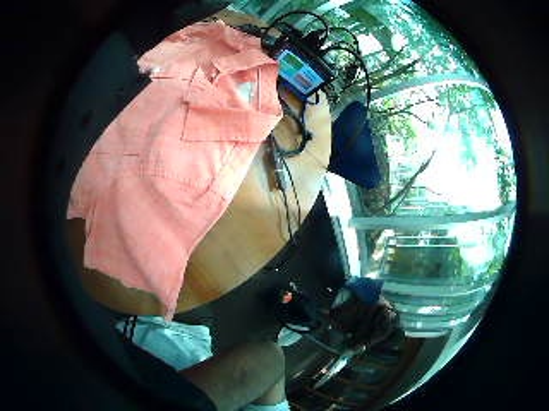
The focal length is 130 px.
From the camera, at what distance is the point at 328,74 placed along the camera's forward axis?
204mm

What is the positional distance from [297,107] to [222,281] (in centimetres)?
35.8

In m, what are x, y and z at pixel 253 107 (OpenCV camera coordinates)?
(-0.038, -0.127, 0.187)

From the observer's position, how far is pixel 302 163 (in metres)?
0.252

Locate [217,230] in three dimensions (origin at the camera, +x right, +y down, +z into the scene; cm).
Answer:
(-7.5, 5.4, 15.2)

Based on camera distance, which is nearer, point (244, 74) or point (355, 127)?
point (244, 74)

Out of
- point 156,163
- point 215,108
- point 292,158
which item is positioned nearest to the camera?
point 156,163

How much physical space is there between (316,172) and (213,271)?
10.00 inches

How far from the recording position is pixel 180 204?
4.56 inches

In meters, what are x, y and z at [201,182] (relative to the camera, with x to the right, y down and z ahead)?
(-0.084, -0.005, 0.135)

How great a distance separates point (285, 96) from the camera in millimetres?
257

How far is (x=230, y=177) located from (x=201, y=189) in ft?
0.125

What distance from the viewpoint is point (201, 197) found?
0.434 ft

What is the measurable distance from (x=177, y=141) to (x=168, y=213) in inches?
3.15

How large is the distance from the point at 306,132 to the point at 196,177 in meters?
0.207

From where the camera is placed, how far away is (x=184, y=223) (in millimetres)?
111

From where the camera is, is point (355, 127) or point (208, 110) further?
point (355, 127)

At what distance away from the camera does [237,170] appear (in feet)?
0.538

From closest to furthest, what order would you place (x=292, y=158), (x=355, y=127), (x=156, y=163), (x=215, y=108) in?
(x=156, y=163) → (x=215, y=108) → (x=292, y=158) → (x=355, y=127)

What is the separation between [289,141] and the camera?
0.783ft

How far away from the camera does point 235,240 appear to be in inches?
6.45

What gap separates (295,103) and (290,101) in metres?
0.015
